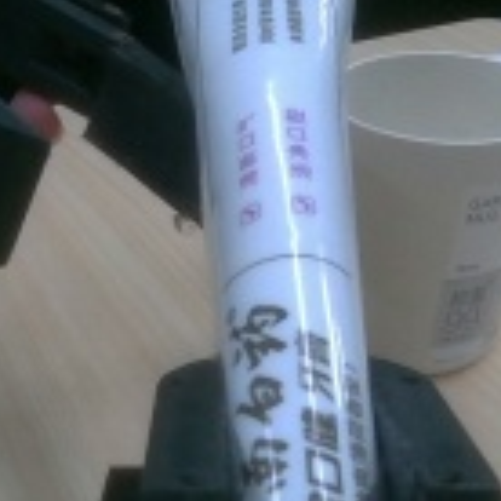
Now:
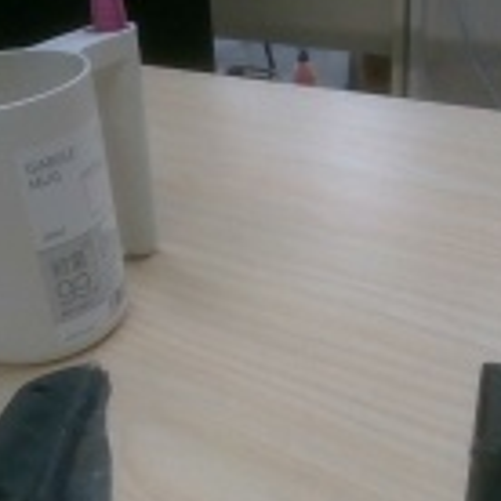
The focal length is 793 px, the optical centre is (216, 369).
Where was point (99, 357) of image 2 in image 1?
[452, 384]
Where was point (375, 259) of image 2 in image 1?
out of view
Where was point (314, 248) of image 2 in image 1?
out of view
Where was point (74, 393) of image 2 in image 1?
on the gripper
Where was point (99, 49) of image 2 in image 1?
out of view
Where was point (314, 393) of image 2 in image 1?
out of view
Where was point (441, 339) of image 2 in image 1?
out of view
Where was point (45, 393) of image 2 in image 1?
on the gripper
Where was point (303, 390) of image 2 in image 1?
out of view
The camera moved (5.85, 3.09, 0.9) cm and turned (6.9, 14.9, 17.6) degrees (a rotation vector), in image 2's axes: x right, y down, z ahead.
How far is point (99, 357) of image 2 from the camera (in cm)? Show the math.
Same point in image 1: (452, 384)
Lens distortion: small
Corrected for the turn = (452, 384) rotated by (-6.9, -14.9, -17.6) degrees = (251, 438)
Disparity in x = 251 - 99 = 152 px
Pixels from centre = 251 - 216 = 35 px
Depth = (focal length * move right - pixels from centre * move ahead) / disparity = (793 * 5.85 - 35 * 0.9) / 152 = (4639.05 - 31.5) / 152 = 4607.55 / 152 = 30.3 cm
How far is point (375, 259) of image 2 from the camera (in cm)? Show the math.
Same point in image 1: out of view, so can't triangulate
Estimated depth: about 33.5 cm
